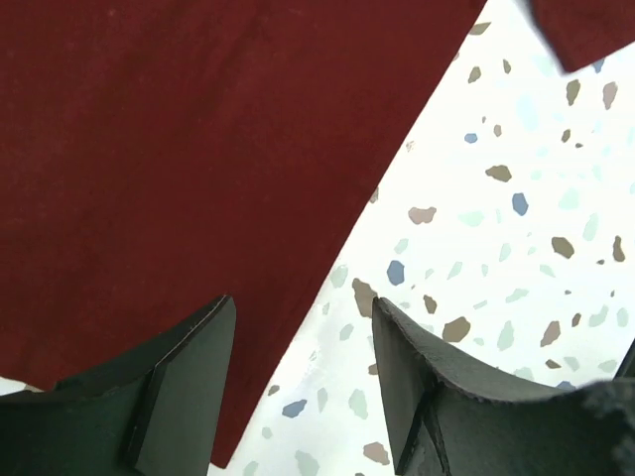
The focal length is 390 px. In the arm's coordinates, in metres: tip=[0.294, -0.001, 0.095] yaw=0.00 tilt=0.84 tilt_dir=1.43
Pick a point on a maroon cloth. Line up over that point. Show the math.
Maroon cloth: pixel (199, 148)
Where the gripper would land: (285, 280)
Error right in the picture ≈ -0.049 m
Error up in the picture ≈ 0.077 m
Picture right, in the arm's axes = (cos(yaw), sin(yaw)) = (cos(0.00), sin(0.00)) = (1.000, 0.000)
Picture up, in the arm's axes = (-sin(yaw), cos(yaw)) = (0.000, 1.000)
Move = error right * picture right + error up * picture up = -0.049 * (1.000, 0.000) + 0.077 * (0.000, 1.000) = (-0.049, 0.077) m
Goal = tip + move = (0.294, -0.001) + (-0.049, 0.077) = (0.245, 0.076) m
Distance to move = sqrt((-0.049)^2 + 0.077^2) = 0.091 m
Lined up before the move (within 0.02 m)? 0.091 >= 0.02, so no
